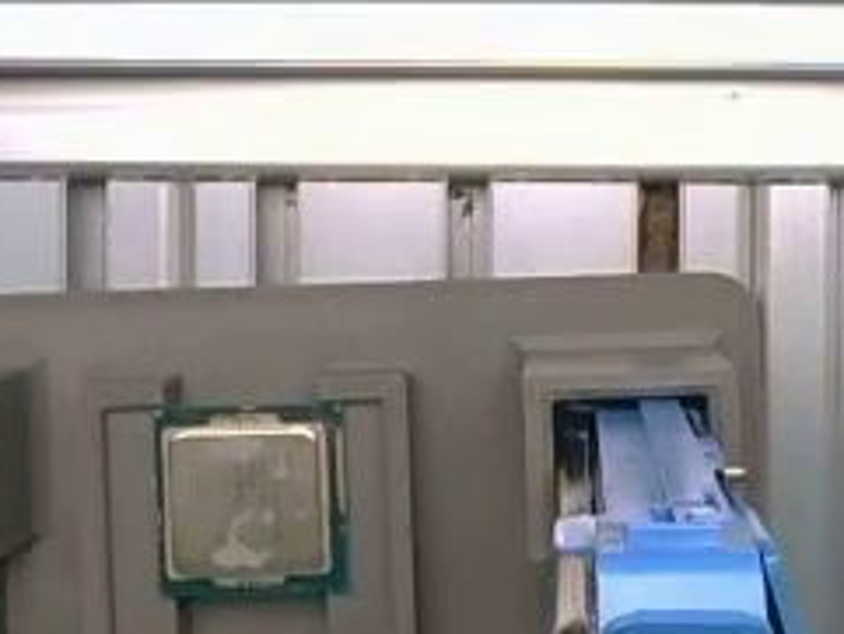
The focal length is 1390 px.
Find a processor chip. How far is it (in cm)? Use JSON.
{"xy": [246, 478], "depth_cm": 26.8}
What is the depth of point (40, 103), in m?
0.287
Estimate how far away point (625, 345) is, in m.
0.277
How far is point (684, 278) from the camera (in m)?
0.283
